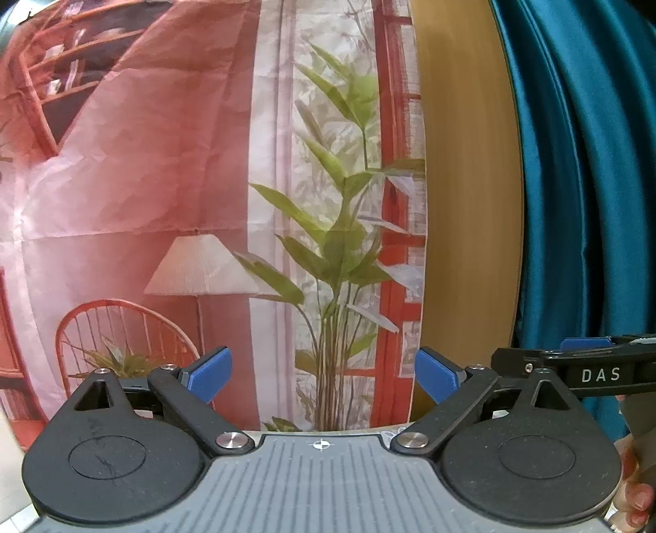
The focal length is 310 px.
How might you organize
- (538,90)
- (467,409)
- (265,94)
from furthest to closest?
(538,90) > (265,94) > (467,409)

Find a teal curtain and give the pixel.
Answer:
(586, 184)

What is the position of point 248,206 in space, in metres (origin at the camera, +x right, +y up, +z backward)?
(-0.151, 0.139, -0.594)

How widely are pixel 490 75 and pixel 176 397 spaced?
1.028 m

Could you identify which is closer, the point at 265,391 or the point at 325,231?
the point at 325,231

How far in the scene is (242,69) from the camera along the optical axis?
53.7 cm

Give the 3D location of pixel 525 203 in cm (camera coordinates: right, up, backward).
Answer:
(56.7, 20.4, -70.8)

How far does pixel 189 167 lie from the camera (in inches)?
21.70

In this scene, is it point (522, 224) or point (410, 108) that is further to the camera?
point (522, 224)

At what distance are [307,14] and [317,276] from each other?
0.645 meters

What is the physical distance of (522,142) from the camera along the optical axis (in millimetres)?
689

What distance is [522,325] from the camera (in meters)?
0.743

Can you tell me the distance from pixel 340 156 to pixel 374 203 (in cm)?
12.6

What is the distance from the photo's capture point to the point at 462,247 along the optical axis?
0.731 metres

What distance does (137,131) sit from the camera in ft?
1.670

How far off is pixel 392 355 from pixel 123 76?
0.934 metres

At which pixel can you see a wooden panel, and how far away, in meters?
(467,204), 0.721 meters

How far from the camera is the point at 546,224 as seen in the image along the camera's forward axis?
26.24 inches

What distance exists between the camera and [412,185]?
662 millimetres
